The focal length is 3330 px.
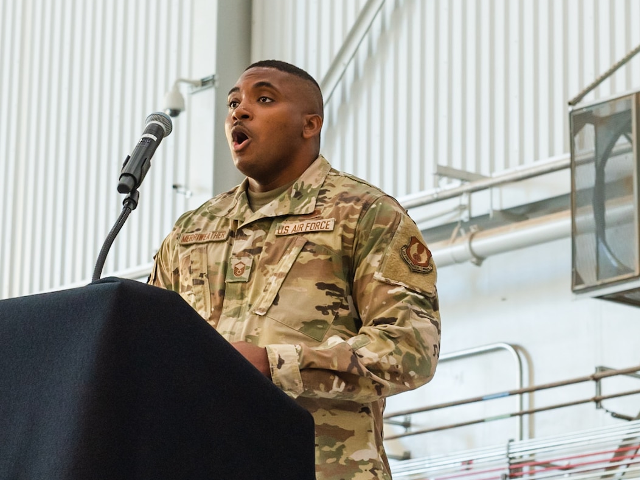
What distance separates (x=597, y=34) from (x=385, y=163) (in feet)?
6.57

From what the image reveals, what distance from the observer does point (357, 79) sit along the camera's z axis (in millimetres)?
16633

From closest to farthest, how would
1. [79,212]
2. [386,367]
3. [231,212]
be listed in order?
[386,367], [231,212], [79,212]

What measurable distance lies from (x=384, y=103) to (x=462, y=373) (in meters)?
1.66

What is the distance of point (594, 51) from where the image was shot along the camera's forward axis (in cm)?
1456

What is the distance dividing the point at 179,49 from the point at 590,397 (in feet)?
15.9

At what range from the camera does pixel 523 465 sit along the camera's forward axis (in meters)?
14.4

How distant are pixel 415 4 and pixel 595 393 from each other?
2.88m

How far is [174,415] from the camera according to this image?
3862 millimetres

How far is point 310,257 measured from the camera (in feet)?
17.7

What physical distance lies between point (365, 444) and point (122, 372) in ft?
5.02

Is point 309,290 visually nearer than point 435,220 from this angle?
Yes

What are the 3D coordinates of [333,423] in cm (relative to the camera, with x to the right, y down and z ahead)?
(2, 29, 519)

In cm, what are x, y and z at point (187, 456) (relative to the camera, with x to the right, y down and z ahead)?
(-15, 25, 389)

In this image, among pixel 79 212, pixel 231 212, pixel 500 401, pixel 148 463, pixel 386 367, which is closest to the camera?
pixel 148 463

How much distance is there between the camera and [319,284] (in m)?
5.36

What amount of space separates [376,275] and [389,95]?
11.1 meters

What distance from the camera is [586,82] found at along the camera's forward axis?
47.7 feet

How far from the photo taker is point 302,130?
5680 millimetres

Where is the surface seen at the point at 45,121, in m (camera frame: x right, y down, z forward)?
(-1.63, -0.70, 19.67)

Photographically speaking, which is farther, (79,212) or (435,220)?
(79,212)

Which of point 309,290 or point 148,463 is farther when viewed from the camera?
point 309,290

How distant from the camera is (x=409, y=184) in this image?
1601cm
